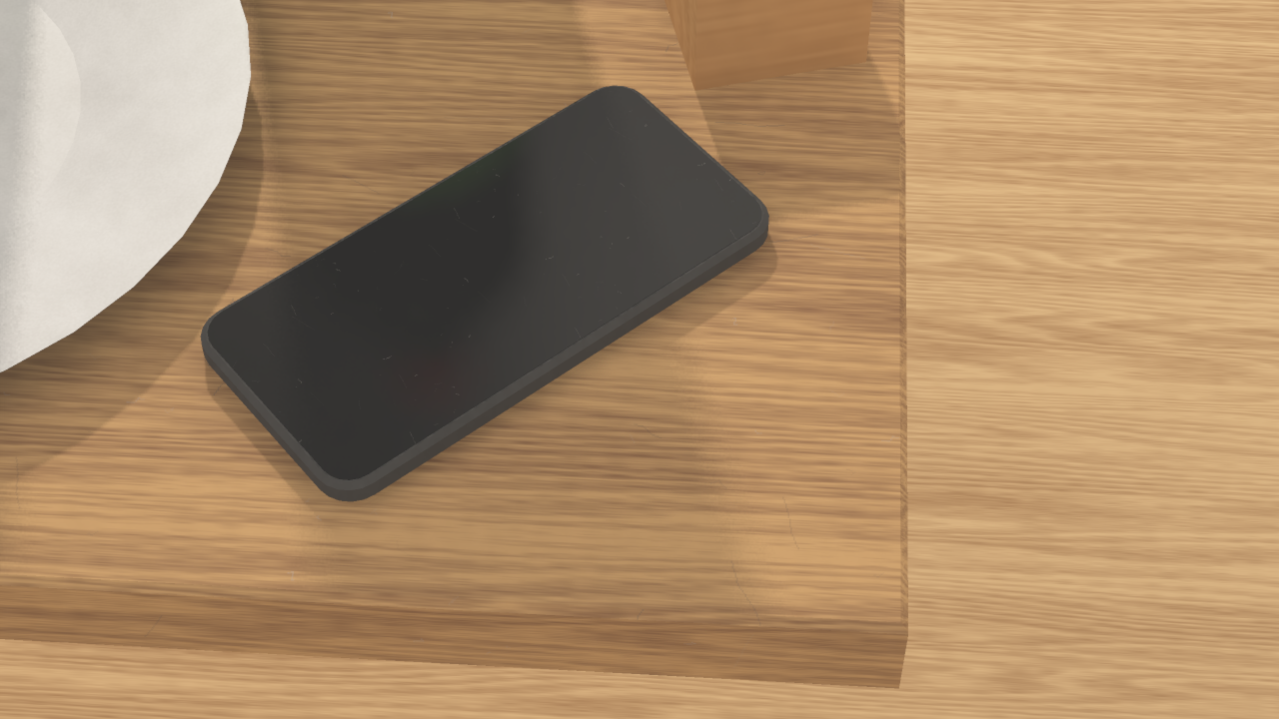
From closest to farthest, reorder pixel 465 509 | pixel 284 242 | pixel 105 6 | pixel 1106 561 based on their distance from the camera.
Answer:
pixel 465 509 < pixel 284 242 < pixel 105 6 < pixel 1106 561

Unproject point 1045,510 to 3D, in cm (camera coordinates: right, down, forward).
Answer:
(23.7, 8.8, 140.6)

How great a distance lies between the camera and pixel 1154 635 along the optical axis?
4.444 ft

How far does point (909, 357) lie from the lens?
1.474 meters

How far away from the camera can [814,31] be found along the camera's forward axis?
675mm

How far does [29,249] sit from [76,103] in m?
0.058

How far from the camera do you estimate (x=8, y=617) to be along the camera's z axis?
59.7cm

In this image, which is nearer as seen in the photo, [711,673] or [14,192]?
[711,673]

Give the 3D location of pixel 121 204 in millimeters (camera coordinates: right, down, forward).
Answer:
(-138, -41, 641)

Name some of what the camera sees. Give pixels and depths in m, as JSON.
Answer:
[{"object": "phone", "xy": [481, 290], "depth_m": 0.628}]

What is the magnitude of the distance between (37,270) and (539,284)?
0.131m

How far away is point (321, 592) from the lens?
22.91 inches

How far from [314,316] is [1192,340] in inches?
37.75

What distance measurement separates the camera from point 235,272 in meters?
0.642

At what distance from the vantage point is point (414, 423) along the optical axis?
0.602 m

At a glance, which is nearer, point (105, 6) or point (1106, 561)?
point (105, 6)

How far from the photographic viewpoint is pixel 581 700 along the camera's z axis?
52.33 inches

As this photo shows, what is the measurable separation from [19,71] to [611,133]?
0.558ft
